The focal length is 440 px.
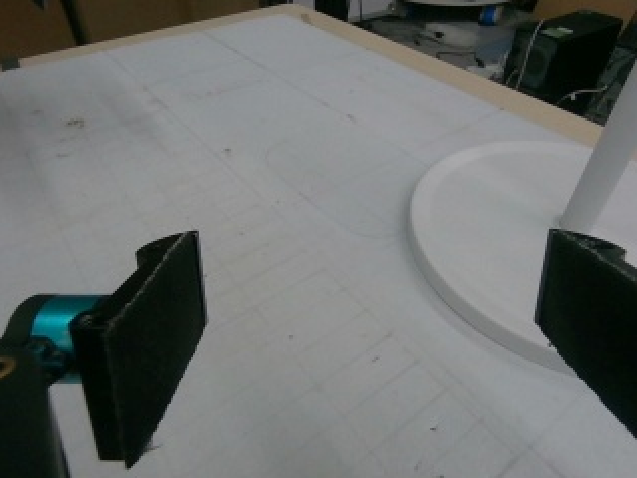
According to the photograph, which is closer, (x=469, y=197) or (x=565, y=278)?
(x=565, y=278)

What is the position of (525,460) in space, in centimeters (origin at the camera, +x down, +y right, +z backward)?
(9.1, 8.4, -17.6)

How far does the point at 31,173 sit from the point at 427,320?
317 millimetres

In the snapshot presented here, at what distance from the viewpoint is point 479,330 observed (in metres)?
0.223

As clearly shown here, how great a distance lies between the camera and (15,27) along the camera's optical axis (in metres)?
1.478

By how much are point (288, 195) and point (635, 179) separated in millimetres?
241

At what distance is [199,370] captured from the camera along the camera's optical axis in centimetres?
21.1

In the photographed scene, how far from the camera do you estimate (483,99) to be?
43.0 cm

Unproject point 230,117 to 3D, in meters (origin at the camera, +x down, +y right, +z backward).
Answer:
(-0.113, -0.082, -0.407)

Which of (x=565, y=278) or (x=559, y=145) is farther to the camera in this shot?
(x=559, y=145)

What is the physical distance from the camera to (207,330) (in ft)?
0.749

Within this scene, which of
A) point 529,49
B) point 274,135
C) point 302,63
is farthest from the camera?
point 529,49

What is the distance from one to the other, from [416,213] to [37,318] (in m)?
0.234

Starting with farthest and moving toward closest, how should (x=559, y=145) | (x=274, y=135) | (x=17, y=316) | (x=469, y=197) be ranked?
(x=274, y=135) → (x=559, y=145) → (x=469, y=197) → (x=17, y=316)

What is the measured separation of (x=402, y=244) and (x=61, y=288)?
0.204 meters

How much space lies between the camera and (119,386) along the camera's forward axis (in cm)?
6.6

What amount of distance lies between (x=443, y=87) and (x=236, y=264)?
31.0 cm

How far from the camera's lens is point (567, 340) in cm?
9.2

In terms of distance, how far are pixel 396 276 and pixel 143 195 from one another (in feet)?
0.626

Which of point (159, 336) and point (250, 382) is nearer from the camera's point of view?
point (159, 336)

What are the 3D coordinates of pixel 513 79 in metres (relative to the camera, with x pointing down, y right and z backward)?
(-0.579, 0.707, -1.564)

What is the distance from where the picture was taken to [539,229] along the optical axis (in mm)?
261

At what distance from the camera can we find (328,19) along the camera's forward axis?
0.672 m
